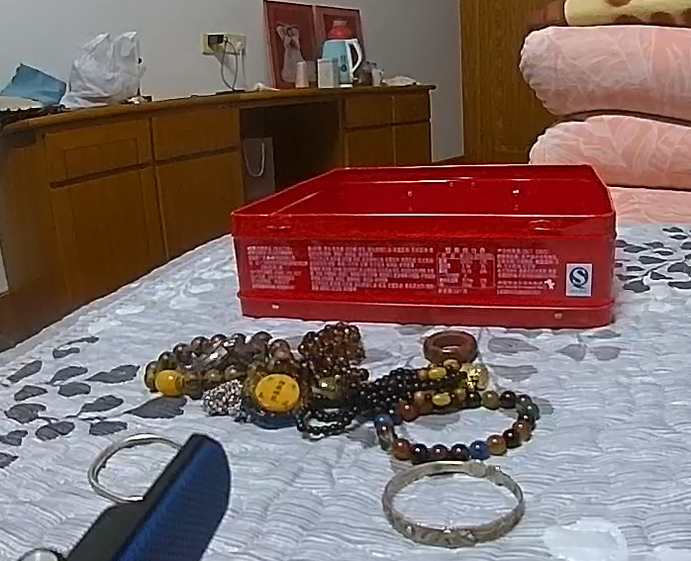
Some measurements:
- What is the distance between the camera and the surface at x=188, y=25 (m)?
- 2.326m or so.
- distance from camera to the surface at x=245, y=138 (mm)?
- It's roughly 2166mm from the lens.
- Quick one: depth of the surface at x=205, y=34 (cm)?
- I'd estimate 240.9cm.
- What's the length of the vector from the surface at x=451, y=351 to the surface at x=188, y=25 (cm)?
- About 240.1cm apart.
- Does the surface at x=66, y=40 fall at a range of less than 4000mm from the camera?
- Yes.
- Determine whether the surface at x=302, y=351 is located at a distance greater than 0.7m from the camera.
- No.
